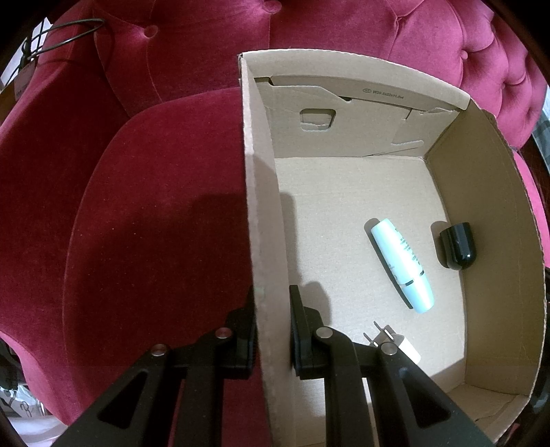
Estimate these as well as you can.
does the camera sit more than 0.06 m from the point at column 425, row 287
True or false?
Answer:
true
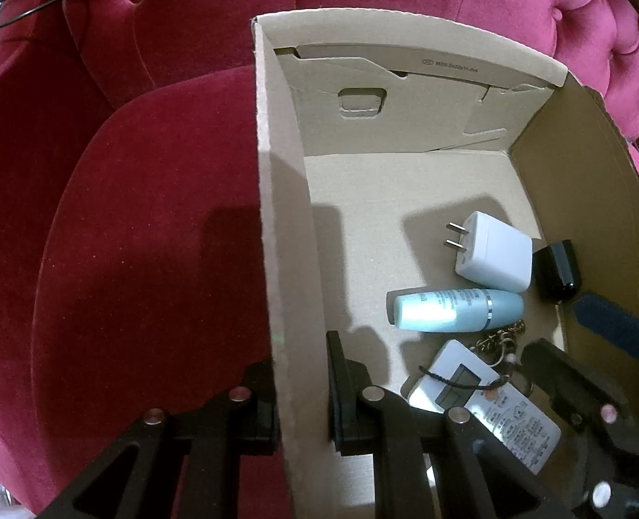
does the camera sit more than 0.059 m from the point at column 295, row 251
True or false?
Answer:
true
